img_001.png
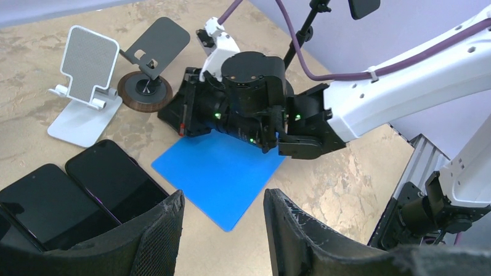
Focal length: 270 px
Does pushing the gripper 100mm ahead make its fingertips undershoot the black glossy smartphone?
no
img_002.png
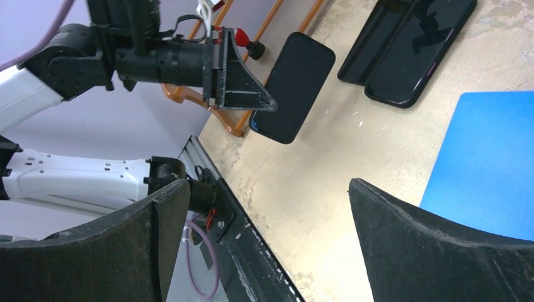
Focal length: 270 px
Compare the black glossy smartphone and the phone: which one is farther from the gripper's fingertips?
phone
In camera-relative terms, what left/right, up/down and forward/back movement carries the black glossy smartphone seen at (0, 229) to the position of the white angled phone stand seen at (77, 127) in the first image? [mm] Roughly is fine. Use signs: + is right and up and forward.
(+27, +123, +95)
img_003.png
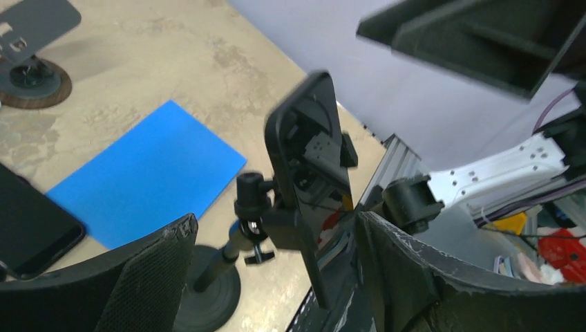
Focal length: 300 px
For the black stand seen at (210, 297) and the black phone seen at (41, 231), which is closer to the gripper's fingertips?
black stand
